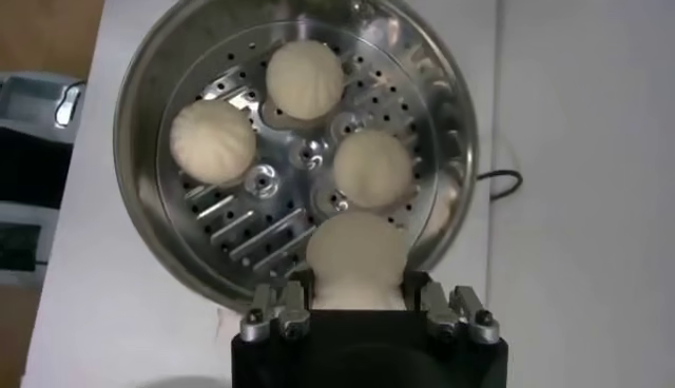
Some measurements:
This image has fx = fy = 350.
| distance from point (121, 298) to the basket at (137, 127) | 271 mm |
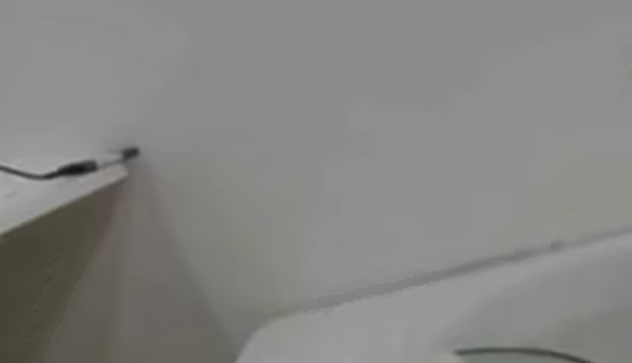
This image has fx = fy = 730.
| distance from point (194, 93) to point (505, 361) | 427 mm |
